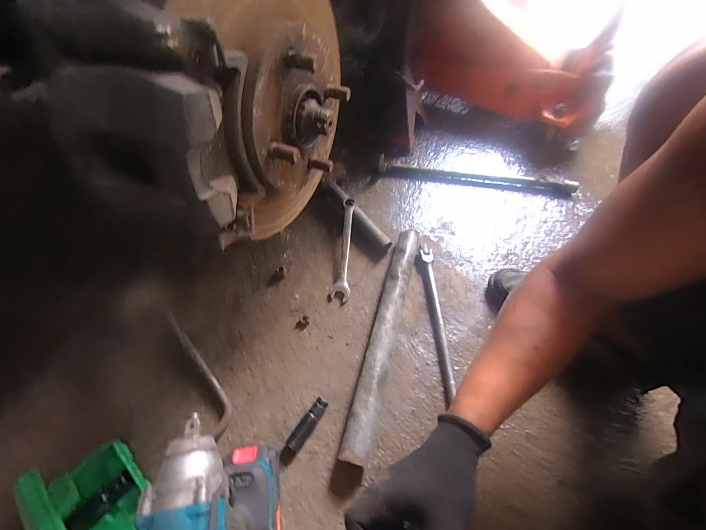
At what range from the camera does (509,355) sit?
32.7cm

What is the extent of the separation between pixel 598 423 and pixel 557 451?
8.8 centimetres

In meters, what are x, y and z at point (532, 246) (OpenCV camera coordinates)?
(0.381, -0.040, 0.670)

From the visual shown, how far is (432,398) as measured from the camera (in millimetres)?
498

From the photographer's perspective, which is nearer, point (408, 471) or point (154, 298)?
point (408, 471)

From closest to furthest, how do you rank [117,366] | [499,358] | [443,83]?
[499,358] → [117,366] → [443,83]

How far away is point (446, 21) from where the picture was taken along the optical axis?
26.02 inches

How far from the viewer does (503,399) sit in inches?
12.38

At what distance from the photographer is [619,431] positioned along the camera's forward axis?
0.477 m

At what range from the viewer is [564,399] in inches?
19.51

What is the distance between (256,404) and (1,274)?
43.3 cm

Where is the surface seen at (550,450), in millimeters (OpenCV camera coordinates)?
(292, 273, 464)

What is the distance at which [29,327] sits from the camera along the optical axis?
49.0 cm

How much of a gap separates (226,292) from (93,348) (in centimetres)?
22.4

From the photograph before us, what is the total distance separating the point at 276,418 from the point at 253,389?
0.059 metres

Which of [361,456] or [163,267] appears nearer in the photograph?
[361,456]

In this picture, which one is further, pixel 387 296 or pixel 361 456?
pixel 387 296

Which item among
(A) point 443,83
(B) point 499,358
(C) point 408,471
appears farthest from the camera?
(A) point 443,83

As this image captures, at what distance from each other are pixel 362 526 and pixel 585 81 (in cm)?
104.6

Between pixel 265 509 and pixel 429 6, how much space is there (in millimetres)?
859

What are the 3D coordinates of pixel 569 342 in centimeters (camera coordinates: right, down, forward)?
(22.0, 7.9, 32.0)

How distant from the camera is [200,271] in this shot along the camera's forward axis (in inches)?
23.91

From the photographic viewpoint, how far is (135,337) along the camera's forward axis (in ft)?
1.826
